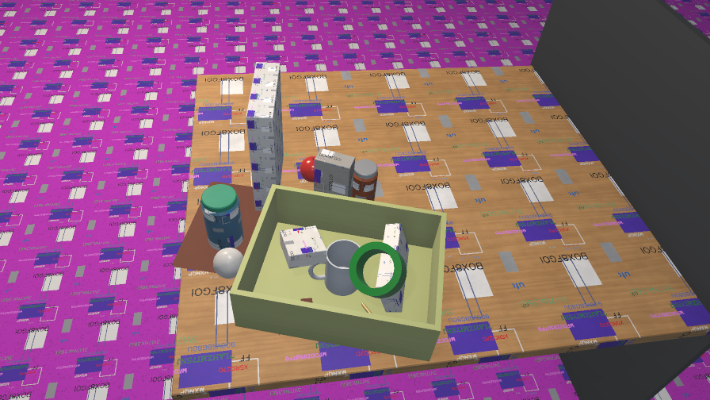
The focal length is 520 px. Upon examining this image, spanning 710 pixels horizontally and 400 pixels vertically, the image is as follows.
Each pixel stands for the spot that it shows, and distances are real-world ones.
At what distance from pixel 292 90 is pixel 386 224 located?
0.686 meters

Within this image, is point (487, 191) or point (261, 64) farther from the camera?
point (487, 191)

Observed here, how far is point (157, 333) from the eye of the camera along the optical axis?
1758 mm

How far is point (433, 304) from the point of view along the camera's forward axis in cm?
102.8

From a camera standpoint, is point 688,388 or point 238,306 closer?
point 238,306

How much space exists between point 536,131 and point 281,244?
3.001 ft

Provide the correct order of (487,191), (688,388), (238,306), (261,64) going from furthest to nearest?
(688,388) → (487,191) → (261,64) → (238,306)

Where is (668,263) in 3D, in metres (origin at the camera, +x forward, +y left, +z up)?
(1.259, -0.761, -0.155)

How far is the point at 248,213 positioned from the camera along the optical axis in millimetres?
1275

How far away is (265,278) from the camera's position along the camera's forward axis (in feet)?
3.749

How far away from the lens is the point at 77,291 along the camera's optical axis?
1.848m

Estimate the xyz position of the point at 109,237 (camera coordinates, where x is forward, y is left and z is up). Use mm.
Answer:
(2023, 958, -147)

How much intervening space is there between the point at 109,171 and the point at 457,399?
1.710 m

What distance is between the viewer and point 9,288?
6.029 ft

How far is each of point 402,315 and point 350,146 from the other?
0.559 m

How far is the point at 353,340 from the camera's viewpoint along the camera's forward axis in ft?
3.363

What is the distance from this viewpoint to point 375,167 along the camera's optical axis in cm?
124.7

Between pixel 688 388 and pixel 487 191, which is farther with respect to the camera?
pixel 688 388

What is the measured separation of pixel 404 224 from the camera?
3.905 ft

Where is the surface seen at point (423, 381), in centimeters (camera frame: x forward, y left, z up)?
(170.7, -22.6, -59.7)

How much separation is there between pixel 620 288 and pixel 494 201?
0.361m

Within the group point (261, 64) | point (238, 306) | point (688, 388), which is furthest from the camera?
point (688, 388)

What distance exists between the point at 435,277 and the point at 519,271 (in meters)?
0.255
